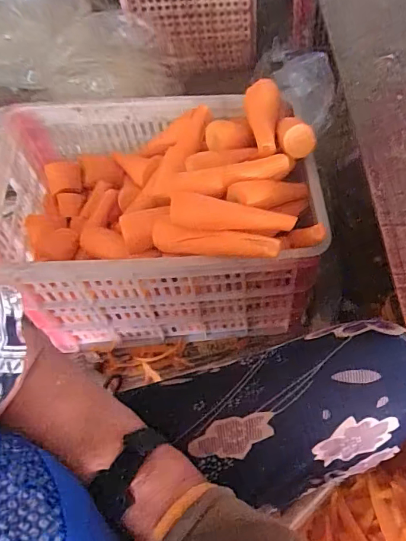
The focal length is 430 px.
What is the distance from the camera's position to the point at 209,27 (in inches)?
49.90

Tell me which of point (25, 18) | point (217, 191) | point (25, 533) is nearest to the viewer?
point (25, 533)

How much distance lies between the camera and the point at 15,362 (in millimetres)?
333

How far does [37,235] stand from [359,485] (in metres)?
0.648

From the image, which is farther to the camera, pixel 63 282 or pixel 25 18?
pixel 25 18

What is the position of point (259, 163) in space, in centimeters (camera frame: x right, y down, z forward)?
(9.2, -15.1, 65.0)

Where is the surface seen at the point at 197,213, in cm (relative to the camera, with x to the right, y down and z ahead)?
(0.3, -7.2, 60.9)

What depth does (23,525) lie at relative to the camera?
0.877ft

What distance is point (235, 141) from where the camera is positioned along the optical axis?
72.3 centimetres

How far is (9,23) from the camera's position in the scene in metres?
1.233

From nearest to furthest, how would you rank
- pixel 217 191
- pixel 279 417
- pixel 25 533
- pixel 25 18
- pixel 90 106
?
pixel 25 533, pixel 279 417, pixel 217 191, pixel 90 106, pixel 25 18

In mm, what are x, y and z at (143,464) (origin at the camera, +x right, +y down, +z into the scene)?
(-40, 146, 324)

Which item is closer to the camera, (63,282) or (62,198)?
(63,282)

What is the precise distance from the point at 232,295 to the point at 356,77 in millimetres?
395

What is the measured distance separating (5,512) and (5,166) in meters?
0.743

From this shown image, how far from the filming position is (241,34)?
1.283 m

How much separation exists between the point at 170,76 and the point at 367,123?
0.756 meters

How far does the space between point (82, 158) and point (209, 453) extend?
68.0 cm

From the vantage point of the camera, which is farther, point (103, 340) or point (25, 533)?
point (103, 340)

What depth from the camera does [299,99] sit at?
44.90 inches

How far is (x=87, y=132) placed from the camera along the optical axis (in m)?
0.890

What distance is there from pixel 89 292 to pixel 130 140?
33.4cm

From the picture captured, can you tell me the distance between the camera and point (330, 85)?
107.1 cm
